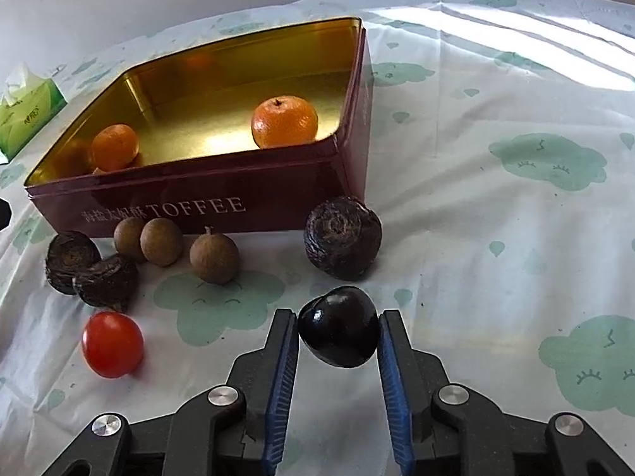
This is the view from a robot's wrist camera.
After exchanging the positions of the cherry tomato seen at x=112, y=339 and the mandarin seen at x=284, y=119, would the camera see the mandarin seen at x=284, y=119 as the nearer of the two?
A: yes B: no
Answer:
A
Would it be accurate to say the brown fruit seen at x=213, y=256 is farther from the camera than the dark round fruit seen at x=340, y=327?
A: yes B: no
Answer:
A
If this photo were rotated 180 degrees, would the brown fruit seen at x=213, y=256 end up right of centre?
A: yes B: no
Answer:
A
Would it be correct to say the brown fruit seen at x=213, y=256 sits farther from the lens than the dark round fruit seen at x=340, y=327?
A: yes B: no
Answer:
A
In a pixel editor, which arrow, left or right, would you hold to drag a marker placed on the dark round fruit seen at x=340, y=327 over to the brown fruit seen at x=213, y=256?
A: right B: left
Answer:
B
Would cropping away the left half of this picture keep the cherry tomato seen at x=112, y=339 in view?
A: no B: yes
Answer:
A
